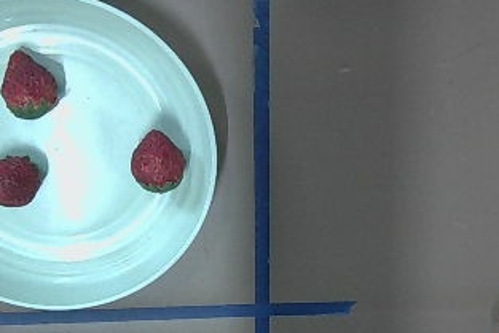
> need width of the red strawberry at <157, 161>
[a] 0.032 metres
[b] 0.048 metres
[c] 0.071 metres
[a]
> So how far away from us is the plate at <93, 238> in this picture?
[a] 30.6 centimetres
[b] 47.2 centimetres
[b]
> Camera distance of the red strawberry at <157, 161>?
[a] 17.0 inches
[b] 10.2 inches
[a]
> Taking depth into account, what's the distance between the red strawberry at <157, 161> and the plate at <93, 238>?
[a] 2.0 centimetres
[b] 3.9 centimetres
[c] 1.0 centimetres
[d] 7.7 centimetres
[d]
